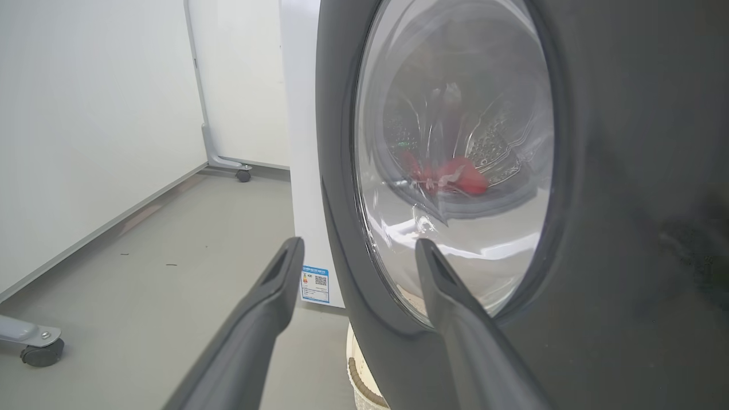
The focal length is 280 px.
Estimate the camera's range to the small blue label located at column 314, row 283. approx. 0.588 metres
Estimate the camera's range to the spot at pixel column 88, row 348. approx. 0.506 metres
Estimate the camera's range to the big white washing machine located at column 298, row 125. approx. 0.421 metres
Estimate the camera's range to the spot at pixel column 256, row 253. approx. 0.792 metres
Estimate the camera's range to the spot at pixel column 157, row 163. approx. 0.876 metres
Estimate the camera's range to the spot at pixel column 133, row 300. approx. 0.618 metres
